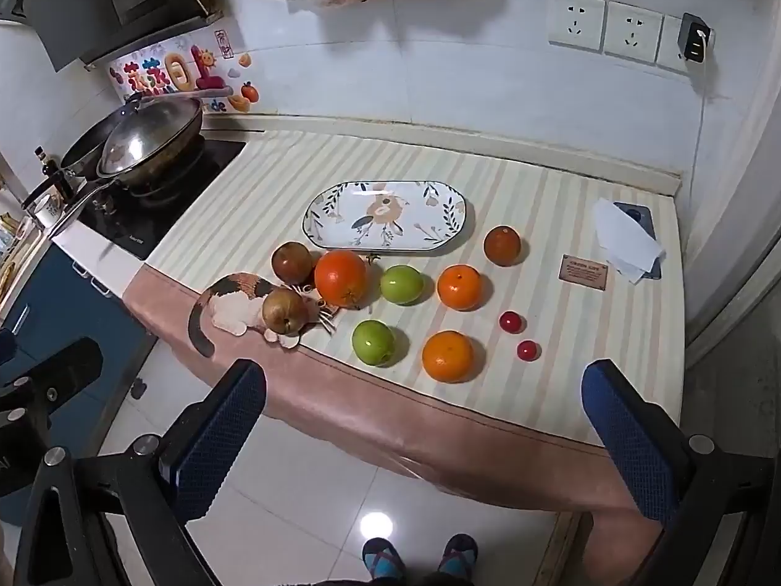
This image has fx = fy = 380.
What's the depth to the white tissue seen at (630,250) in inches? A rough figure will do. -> 21 inches.
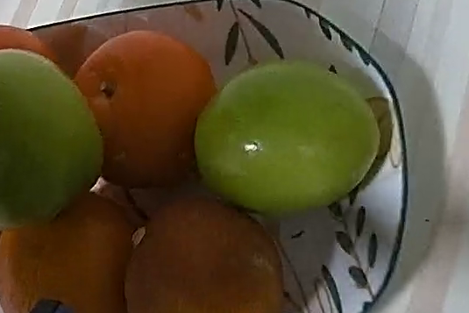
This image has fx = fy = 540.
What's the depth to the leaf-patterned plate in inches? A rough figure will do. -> 8 inches.
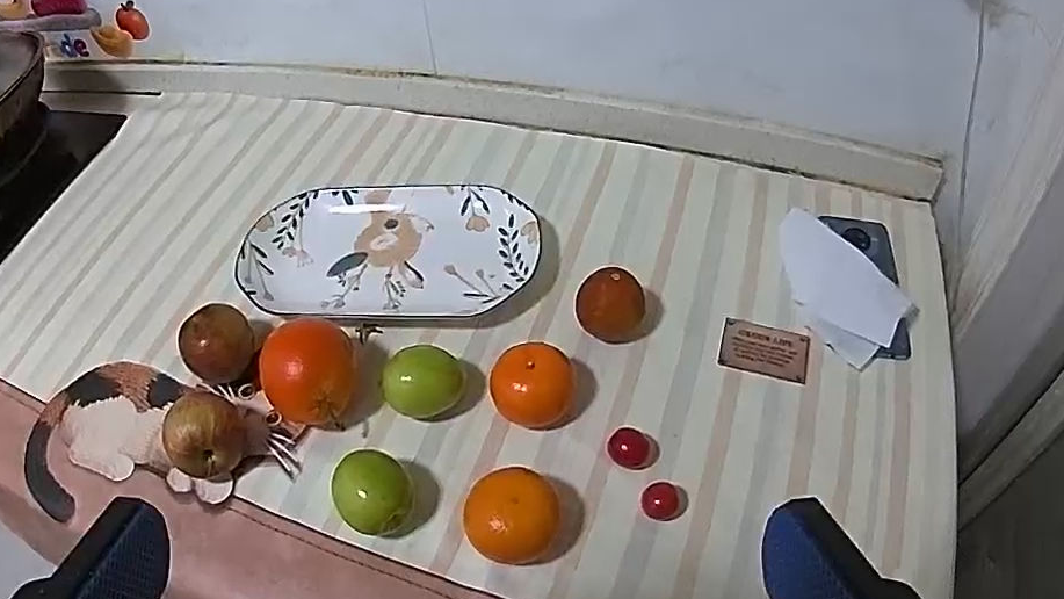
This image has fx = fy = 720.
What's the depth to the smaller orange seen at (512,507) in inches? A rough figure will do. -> 17 inches.
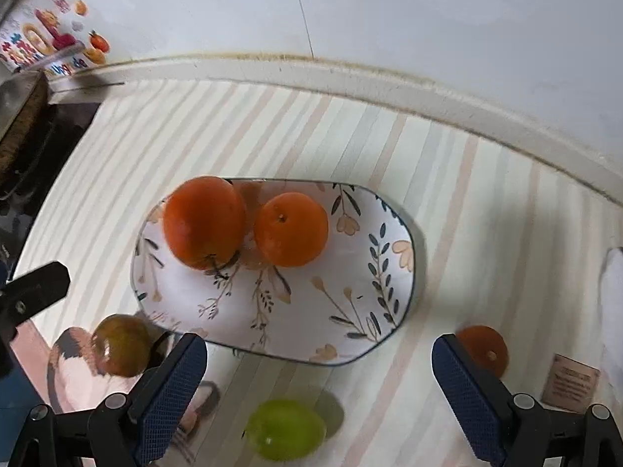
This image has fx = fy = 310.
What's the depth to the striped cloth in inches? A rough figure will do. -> 10 inches.
